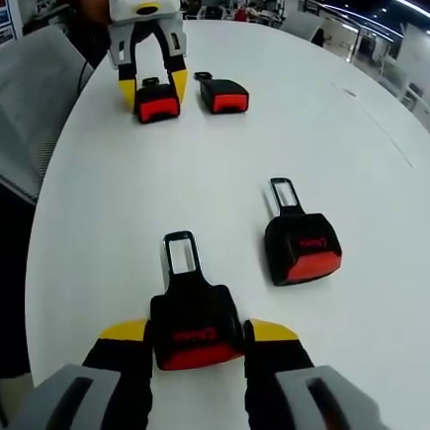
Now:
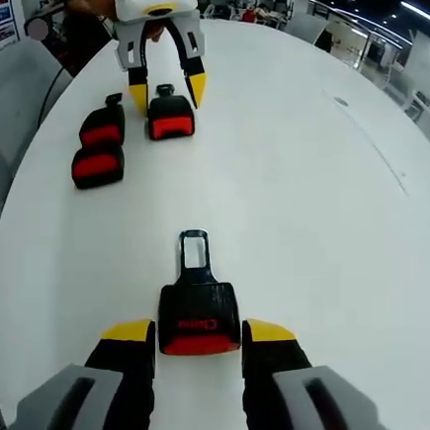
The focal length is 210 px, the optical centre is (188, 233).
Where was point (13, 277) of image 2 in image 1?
[72, 241]
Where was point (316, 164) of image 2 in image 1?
[341, 141]
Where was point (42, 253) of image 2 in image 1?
[113, 211]
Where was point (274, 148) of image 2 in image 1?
[308, 128]
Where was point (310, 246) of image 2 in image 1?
[354, 199]
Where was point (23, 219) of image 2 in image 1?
[78, 183]
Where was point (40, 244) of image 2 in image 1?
[108, 203]
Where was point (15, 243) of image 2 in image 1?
[71, 206]
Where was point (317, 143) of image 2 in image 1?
[338, 126]
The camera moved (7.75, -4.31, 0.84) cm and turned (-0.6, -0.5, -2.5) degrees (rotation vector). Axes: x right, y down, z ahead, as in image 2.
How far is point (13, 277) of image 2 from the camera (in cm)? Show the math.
Match in image 1: (72, 241)
Lens distortion: too large to triangulate
Depth ≈ 15.1 cm
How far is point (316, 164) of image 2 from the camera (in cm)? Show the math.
Match in image 1: (341, 141)
Lens distortion: too large to triangulate
Depth ≈ 21.9 cm
